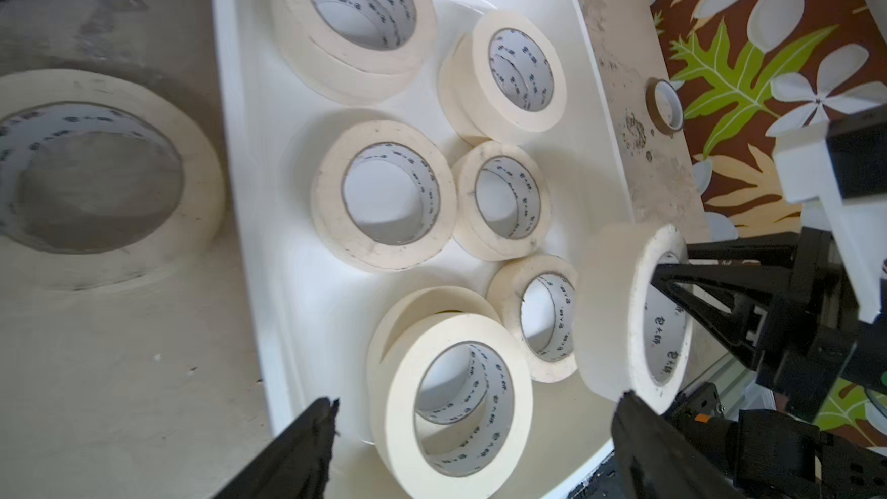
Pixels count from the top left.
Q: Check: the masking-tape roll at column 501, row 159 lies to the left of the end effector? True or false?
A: false
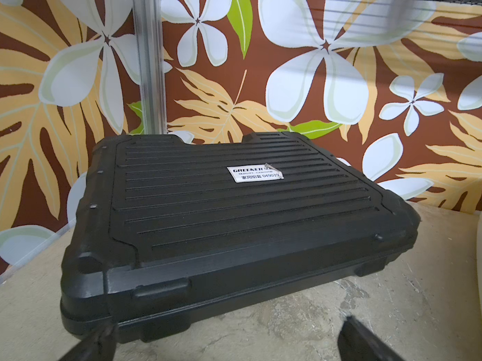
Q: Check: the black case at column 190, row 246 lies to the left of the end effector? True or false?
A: true
